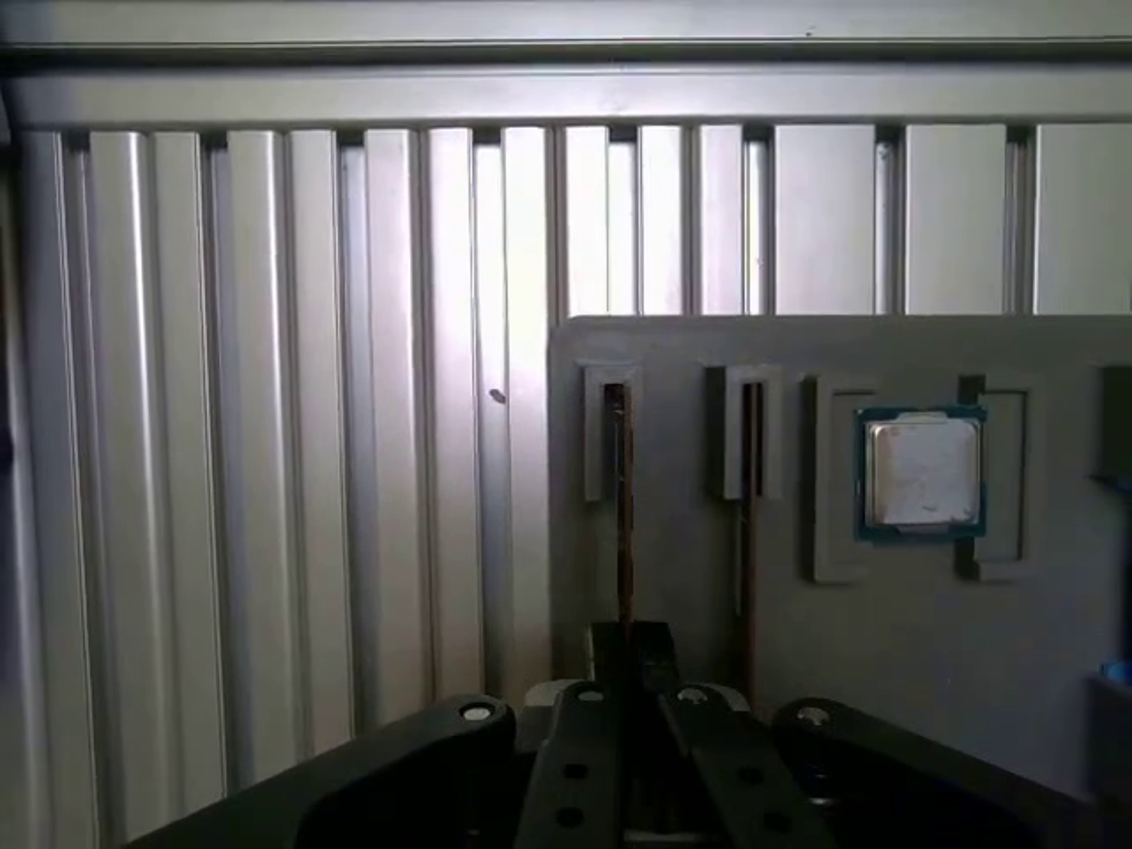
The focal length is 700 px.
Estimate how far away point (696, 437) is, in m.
0.201
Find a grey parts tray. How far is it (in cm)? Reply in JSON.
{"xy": [968, 641], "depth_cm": 20.6}
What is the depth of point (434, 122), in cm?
20.3
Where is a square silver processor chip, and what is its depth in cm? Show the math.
Position in the image: (922, 455)
Edges: (923, 413), (923, 529)
Size in the image = 529 − 413 = 116 px
True size ≈ 3.2 cm
Depth = focal length × true size ÷ size in the image = 700 × 3.2 ÷ 116 = 19.3 cm
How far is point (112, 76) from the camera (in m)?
0.200
